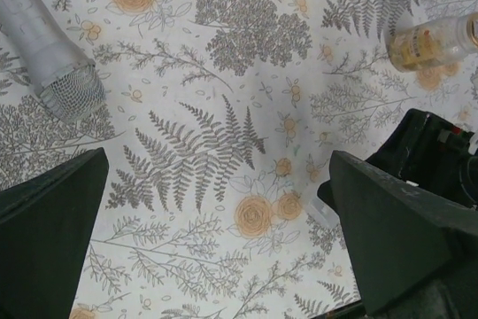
Could you tell me how far to the left or right the amber container at pixel [438, 40] is from the fingers? Tell me briefly.
Answer: Just about 8.9 inches right.
Tell me the along-axis distance from the gripper's tips to the amber container at pixel [438, 40]. Tell me briefly.
Answer: About 8.9 inches.
How far forward, along the gripper's axis, is the grey microphone at pixel [22, 9] from the tips of the jaws? Tell me briefly.
Answer: The grey microphone at pixel [22, 9]: 5.9 inches.
Sideways, where's the grey microphone at pixel [22, 9] compared to the fingertips? Tell me briefly.
Answer: Best guess: 5.6 inches left.
